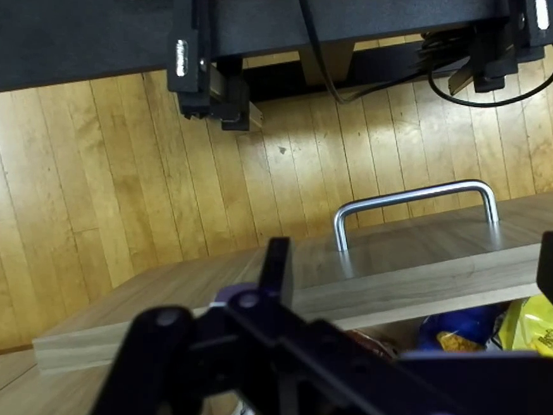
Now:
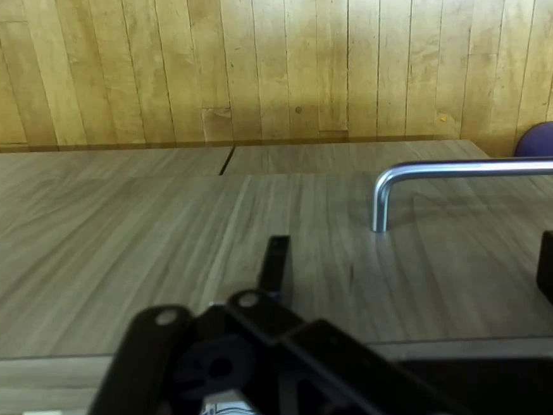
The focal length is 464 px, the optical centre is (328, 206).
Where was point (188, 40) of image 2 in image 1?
[224, 220]
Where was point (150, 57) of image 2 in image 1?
[195, 239]
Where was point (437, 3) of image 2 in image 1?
[420, 156]
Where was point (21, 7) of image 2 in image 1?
[93, 218]
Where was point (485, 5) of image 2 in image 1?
[461, 150]
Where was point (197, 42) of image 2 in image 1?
[231, 220]
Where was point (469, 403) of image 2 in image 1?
on the gripper
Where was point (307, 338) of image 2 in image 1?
on the gripper
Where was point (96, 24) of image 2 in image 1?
[151, 221]
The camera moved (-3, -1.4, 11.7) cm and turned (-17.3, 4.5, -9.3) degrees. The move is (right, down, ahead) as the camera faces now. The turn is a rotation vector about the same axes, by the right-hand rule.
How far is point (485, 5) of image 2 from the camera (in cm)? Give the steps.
Match in image 1: (461, 150)
Lens distortion: small
With the camera's turn undone = (461, 150) rotated by (17.3, -4.5, 9.3) degrees = (451, 23)
Parallax in x = 451 - 485 = -34 px
Pixels from centre = 451 - 328 = 123 px
Depth = (focal length * move right - pixels from centre * move ahead) / parallax = (464 * (-3) - 123 * 11.7) / (-34) = (-1392 - 1439.1) / (-34) = -2831.1 / (-34) = 83.3 cm
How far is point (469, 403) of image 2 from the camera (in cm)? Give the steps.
Match in image 1: it moves with the camera, so can't triangulate
Depth ~ 8.5 cm
